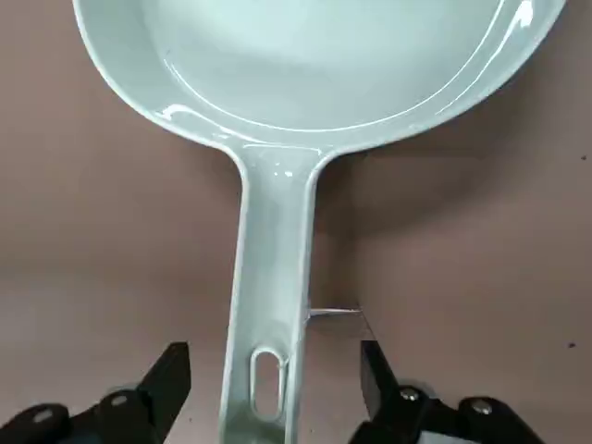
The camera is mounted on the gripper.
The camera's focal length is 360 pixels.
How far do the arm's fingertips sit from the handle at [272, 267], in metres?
Around 0.039 metres, I'd say.
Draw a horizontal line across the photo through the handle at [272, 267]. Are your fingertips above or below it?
In the photo, the fingertips are below the handle at [272, 267].
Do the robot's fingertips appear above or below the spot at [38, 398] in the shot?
The robot's fingertips appear above the spot at [38, 398] in the shot.
